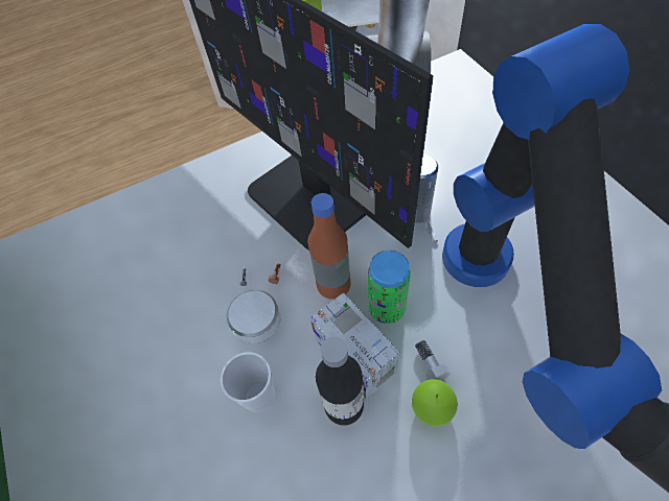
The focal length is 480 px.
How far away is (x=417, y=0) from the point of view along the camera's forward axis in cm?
68.1

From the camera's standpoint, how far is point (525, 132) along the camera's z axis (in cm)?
51.2

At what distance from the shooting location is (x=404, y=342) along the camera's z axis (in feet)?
2.530

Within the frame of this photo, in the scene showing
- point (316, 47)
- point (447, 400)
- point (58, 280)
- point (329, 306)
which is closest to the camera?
point (316, 47)

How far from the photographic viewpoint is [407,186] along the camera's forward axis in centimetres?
63.7

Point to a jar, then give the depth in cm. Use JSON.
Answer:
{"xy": [388, 286], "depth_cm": 68.3}

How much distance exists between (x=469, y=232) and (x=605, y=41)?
0.335 metres

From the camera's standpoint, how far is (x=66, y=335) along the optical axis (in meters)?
0.818

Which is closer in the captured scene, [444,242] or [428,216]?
[444,242]

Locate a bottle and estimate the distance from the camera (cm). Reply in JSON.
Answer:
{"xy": [328, 249], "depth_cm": 69.8}

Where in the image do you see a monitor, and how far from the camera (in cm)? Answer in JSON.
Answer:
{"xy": [322, 112], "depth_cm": 68.8}

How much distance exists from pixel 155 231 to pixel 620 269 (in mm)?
846

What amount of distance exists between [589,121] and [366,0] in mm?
1841

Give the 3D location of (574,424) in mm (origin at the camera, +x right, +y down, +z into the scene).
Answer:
(237, 172, 473)

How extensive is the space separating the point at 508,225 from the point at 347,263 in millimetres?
250

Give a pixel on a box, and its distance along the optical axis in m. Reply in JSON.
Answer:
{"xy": [359, 341], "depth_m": 0.685}

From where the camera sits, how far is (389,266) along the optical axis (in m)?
0.691

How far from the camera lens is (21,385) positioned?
774 millimetres

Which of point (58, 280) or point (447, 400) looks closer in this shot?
point (447, 400)

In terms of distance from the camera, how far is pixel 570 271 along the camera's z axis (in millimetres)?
479

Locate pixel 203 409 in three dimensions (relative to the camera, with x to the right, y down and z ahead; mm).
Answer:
(-201, 245, 734)
